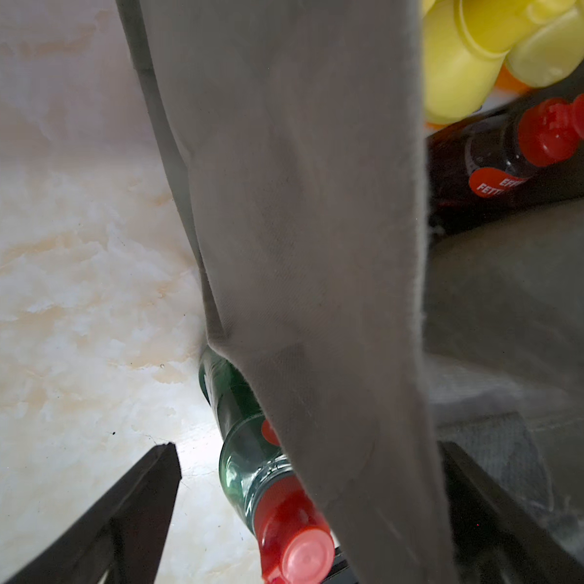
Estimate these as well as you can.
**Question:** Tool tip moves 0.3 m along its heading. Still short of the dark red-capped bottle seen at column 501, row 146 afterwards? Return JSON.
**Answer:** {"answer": false}

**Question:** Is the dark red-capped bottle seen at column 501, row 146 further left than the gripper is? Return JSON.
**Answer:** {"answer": false}

